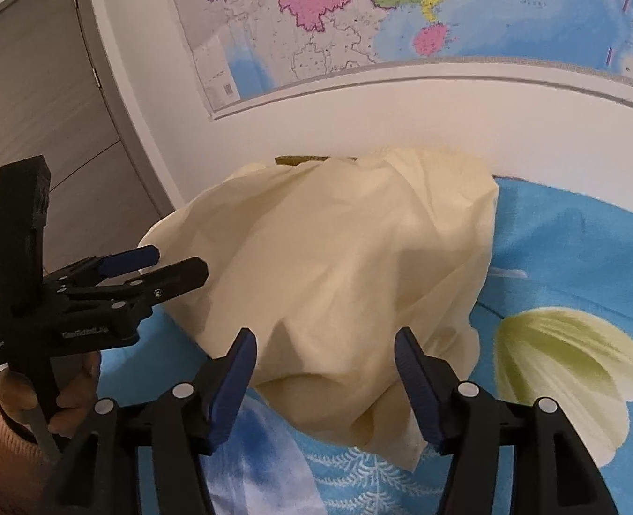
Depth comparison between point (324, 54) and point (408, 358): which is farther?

Point (324, 54).

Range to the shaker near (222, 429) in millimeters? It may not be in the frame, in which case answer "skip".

skip

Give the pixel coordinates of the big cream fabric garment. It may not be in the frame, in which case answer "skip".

(346, 259)

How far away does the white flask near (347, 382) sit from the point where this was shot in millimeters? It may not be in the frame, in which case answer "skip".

skip

